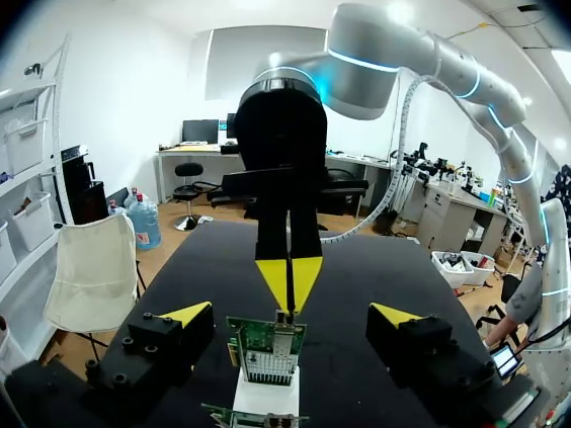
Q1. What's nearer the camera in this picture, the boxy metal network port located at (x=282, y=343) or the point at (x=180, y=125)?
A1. The boxy metal network port located at (x=282, y=343).

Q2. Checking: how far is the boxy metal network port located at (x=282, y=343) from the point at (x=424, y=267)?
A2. ~0.49 m.

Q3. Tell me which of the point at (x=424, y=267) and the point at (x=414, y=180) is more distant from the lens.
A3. The point at (x=414, y=180).

